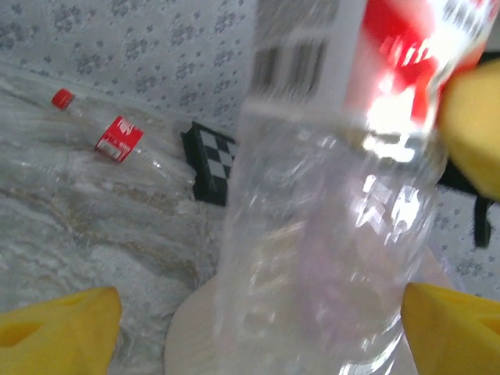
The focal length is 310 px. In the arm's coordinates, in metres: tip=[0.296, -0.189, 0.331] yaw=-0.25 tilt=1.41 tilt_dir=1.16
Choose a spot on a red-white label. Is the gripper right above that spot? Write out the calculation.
Red-white label: at (122, 136)
Going straight down, the gripper lands: below the picture
Error right in the picture ≈ -0.049 m
Error up in the picture ≈ 0.361 m
Picture right, in the arm's axes = (cos(yaw), sin(yaw)) = (cos(-0.25), sin(-0.25)) = (0.969, -0.247)
Picture up, in the arm's axes = (-sin(yaw), cos(yaw)) = (0.247, 0.969)
Move = error right * picture right + error up * picture up = -0.049 * (0.969, -0.247) + 0.361 * (0.247, 0.969) = (0.042, 0.362) m
New position = tip + move = (0.296, -0.189) + (0.042, 0.362) = (0.338, 0.173) m
Length of the move = sqrt(0.042^2 + 0.362^2) = 0.364 m
Lined up (within 0.02 m)? 0.364 >= 0.02, so no
